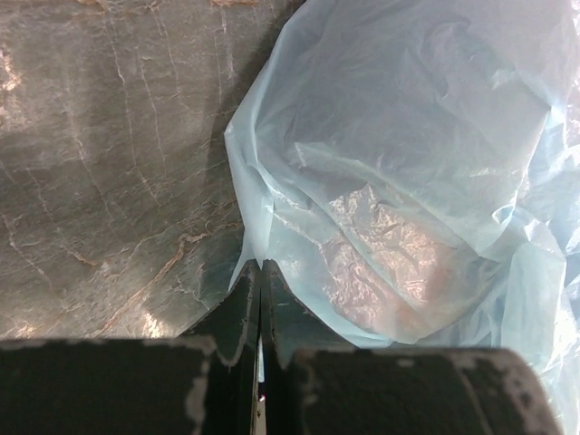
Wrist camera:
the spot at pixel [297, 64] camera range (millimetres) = 164
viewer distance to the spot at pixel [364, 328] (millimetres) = 174
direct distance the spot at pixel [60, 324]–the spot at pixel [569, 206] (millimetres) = 196
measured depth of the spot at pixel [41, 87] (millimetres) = 97
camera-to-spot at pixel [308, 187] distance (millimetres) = 165
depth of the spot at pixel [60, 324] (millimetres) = 126
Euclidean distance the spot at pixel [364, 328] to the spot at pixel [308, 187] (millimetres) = 67
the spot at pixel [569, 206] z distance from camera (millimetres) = 162
